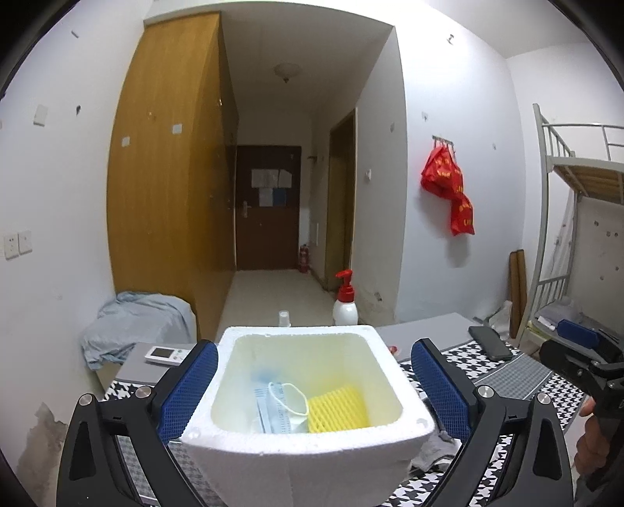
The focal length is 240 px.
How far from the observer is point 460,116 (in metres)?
1.272

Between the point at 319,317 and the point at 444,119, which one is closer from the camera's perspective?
the point at 444,119

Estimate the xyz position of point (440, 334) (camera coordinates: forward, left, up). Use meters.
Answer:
(0.562, -0.337, -0.169)

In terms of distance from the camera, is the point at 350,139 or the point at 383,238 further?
the point at 350,139

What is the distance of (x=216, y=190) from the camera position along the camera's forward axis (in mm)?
2051

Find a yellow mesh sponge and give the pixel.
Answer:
(338, 408)

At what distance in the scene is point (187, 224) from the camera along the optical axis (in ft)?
3.938

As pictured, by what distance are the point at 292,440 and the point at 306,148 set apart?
4.081m

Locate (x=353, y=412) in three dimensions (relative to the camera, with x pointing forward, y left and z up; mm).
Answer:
(231, -44, -156)

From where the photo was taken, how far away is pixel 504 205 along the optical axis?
1567mm

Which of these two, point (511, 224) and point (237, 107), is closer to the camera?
point (511, 224)

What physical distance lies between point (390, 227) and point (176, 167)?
1404mm

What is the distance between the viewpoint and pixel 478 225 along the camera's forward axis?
1.536m

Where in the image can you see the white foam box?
(406,394)

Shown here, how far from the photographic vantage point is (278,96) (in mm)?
2604

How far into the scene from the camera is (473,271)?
1.630 metres

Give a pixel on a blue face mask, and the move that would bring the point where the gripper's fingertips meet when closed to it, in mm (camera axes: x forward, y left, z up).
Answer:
[275, 410], offset (118, 45, -130)

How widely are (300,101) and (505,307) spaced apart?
11.586 ft

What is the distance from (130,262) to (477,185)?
8.100ft

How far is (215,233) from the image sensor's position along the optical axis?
6.792 feet
